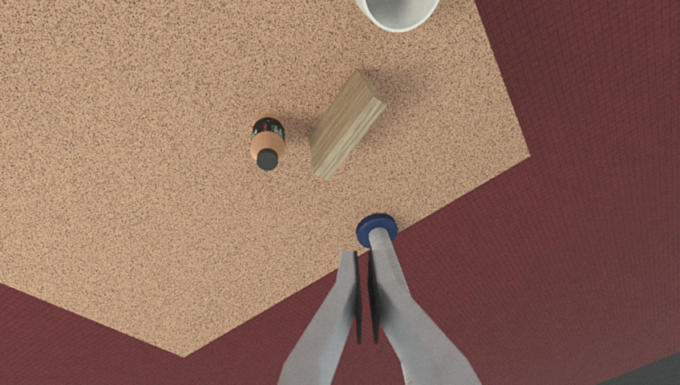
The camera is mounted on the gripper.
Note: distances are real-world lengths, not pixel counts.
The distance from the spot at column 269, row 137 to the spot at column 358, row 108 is 13.4 centimetres.
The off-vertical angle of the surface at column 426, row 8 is 1 deg.
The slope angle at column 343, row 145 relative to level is 0 deg.
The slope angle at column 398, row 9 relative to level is 85 deg.
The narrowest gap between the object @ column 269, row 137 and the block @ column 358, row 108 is 4.1 centimetres.
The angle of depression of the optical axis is 52 deg.
